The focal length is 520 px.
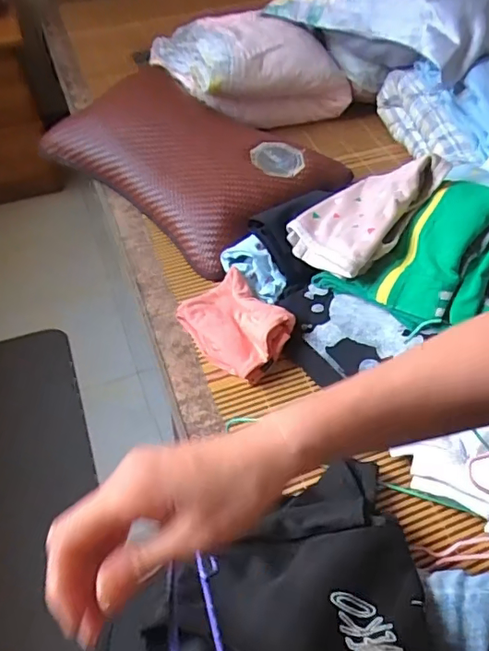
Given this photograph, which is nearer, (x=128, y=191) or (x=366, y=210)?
(x=366, y=210)

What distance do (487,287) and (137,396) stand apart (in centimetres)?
90.0

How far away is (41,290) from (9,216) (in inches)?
9.81

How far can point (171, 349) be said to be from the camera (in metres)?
0.671

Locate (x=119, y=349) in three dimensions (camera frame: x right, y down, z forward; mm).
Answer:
(-300, 56, 1254)

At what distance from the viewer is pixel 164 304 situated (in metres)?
0.719

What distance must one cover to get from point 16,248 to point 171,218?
901mm

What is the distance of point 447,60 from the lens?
0.827 meters

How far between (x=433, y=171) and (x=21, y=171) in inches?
45.45

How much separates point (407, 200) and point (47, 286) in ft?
3.699

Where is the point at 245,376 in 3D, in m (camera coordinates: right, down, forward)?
(0.002, 0.062, 0.637)

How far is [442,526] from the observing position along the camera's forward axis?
536 mm

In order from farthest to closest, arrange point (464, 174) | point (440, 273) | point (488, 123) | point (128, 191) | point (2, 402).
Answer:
1. point (2, 402)
2. point (128, 191)
3. point (488, 123)
4. point (464, 174)
5. point (440, 273)

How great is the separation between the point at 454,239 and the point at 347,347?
16.9 cm

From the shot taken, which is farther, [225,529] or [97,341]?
[97,341]

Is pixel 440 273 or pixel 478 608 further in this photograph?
pixel 440 273

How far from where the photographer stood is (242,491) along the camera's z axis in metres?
0.264

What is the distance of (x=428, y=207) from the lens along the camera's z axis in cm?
60.1

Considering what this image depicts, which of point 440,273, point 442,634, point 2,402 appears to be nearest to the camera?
point 442,634

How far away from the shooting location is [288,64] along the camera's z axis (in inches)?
36.75

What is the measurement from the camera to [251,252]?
0.718m

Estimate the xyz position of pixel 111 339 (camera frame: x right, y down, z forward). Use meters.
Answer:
(-0.321, 0.034, 1.260)

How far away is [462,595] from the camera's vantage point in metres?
0.430
